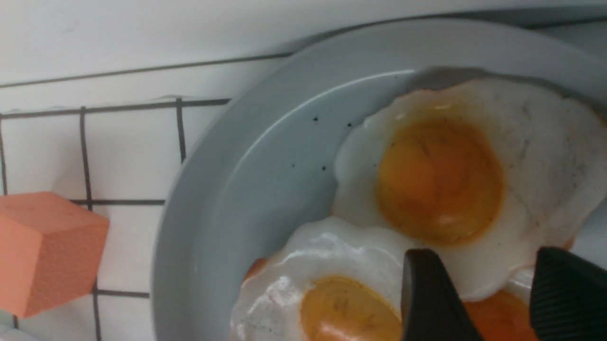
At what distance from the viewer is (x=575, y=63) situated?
120 millimetres

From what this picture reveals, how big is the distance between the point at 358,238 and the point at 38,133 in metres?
0.154

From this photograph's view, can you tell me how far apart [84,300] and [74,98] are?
0.091m

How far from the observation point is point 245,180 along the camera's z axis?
6.45 inches

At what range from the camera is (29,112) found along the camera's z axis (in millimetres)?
195

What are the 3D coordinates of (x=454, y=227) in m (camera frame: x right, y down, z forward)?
(0.045, 0.016, 0.137)

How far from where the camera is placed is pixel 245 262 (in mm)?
168

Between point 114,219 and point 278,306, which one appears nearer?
point 278,306

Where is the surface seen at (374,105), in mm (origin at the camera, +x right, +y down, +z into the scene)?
(21, -25, 146)

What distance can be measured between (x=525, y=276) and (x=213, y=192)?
4.38 inches

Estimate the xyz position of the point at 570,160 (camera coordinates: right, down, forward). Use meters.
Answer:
(0.077, -0.005, 0.129)

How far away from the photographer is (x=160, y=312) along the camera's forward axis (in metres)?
0.166

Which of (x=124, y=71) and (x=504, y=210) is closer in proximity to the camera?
(x=504, y=210)

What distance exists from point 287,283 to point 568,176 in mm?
94

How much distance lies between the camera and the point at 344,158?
0.149 meters

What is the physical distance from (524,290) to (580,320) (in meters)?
0.052

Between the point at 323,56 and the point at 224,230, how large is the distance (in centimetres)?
7.7

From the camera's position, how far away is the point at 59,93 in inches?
7.48

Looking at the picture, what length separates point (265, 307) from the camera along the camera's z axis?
0.483 feet

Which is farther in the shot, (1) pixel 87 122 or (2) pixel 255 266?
(1) pixel 87 122

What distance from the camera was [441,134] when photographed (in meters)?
0.138
